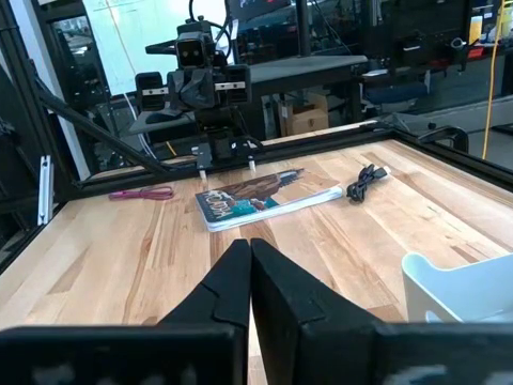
Suppose someone pokes the white bin at <498, 290> so it slides right in the picture; does it go toward the centre or away from the centre of the frame?
=> Away from the centre
If you kept only the pixel columns with index below width / 2, would the part of the white bin at <498, 290> still be visible?
=> No
